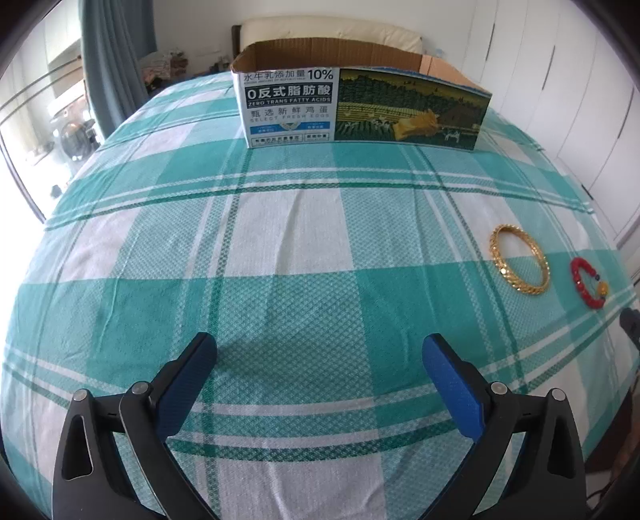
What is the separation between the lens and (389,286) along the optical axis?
0.442 ft

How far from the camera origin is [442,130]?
8.63 inches

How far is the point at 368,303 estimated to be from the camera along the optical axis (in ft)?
0.422

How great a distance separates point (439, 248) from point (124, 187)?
29.2 cm

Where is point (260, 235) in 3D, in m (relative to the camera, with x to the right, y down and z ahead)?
(-0.036, -0.019, 0.153)

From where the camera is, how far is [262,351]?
0.368 feet

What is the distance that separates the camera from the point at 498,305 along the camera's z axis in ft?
0.419

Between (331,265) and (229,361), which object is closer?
(229,361)

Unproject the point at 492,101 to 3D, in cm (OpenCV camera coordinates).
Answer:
(168.9, -158.1, 153.9)

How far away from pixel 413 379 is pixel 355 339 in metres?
0.036

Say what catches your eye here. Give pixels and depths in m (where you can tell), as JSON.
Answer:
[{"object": "open cardboard carton", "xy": [360, 107], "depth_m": 0.195}, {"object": "gold chain bracelet", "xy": [519, 260]}, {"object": "red bead bracelet", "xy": [588, 282]}]

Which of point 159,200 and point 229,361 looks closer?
point 229,361

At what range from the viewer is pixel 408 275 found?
0.139 meters

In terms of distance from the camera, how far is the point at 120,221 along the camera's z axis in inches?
6.30

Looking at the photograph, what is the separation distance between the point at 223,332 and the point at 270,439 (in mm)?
58

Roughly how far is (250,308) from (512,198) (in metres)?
0.272

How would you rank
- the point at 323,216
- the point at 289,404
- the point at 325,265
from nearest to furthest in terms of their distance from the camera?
the point at 289,404 < the point at 325,265 < the point at 323,216

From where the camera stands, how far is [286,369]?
0.107 m
